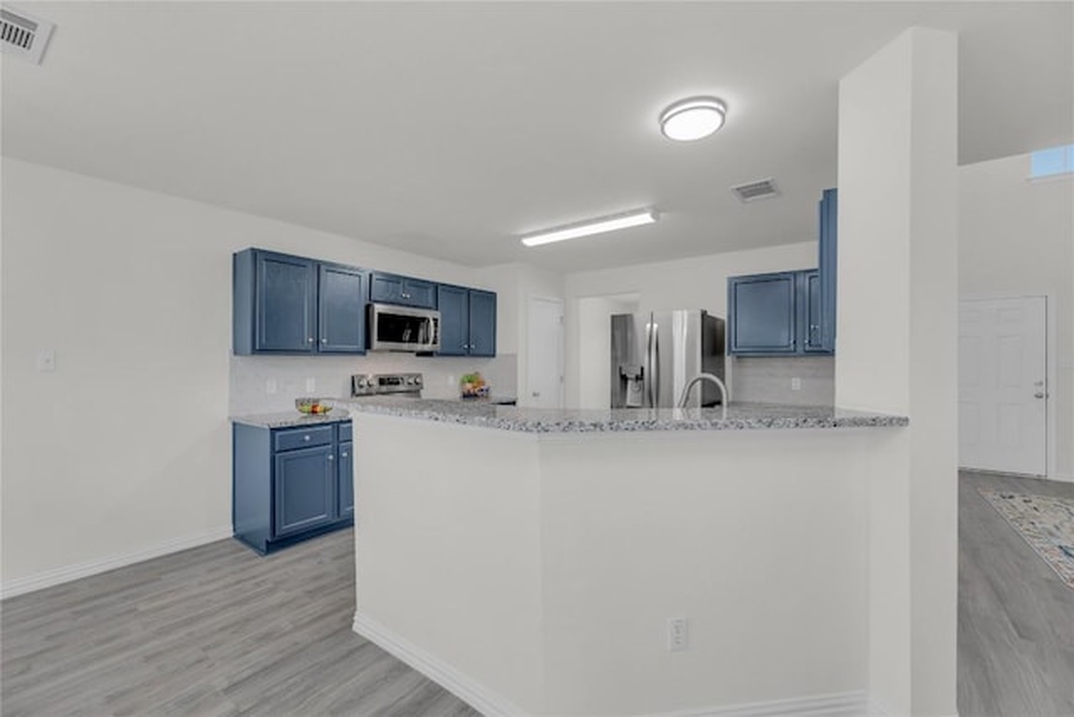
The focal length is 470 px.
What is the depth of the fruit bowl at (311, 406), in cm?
369.5
